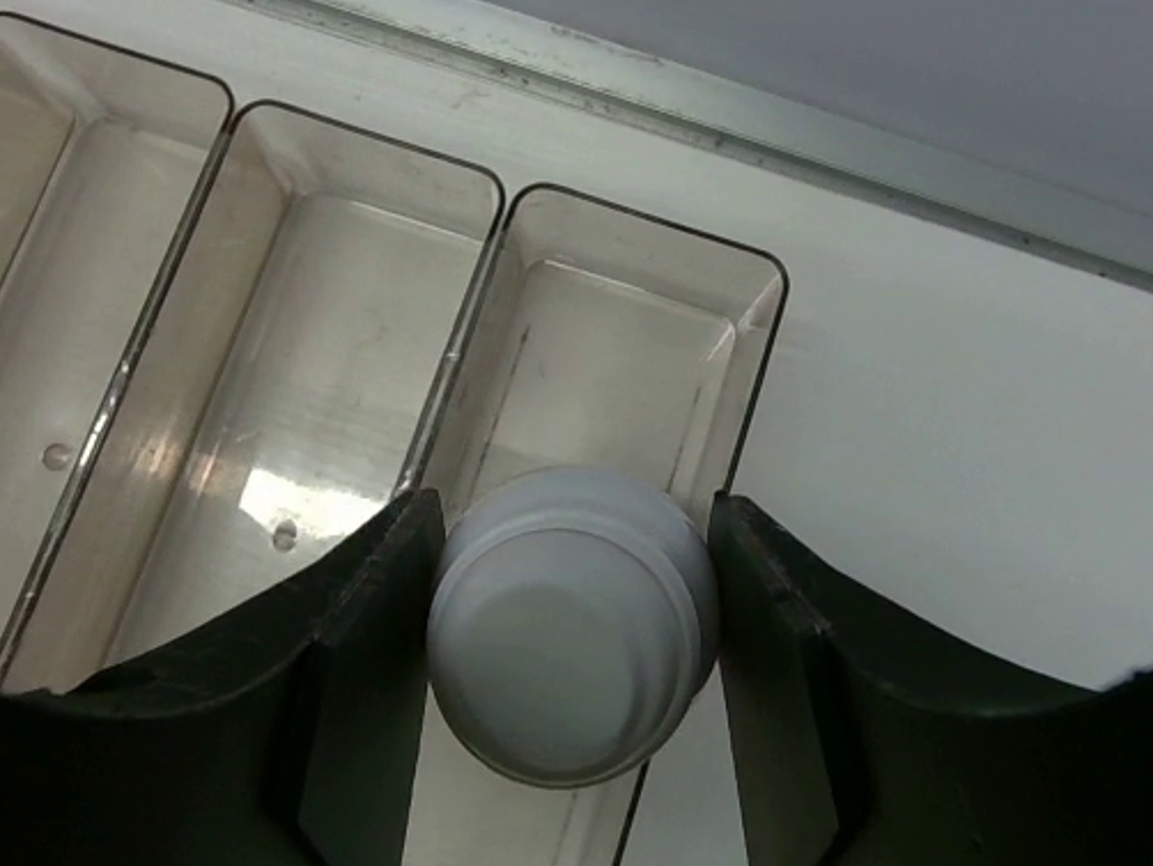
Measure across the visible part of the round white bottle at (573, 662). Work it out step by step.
True span ≈ 3.8 cm
Edges: (573, 465), (573, 786)
Span in the image = 786 - 465 = 321 px
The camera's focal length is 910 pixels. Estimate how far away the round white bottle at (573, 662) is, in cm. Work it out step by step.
Depth = focal length × true span / span in the image = 910 × 3.8 / 321 = 10.8 cm
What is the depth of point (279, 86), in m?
0.314
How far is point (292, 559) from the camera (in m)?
0.282
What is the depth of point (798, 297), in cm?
30.5
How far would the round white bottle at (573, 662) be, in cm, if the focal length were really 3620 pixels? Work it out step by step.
Depth = focal length × true span / span in the image = 3620 × 3.8 / 321 = 42.9 cm
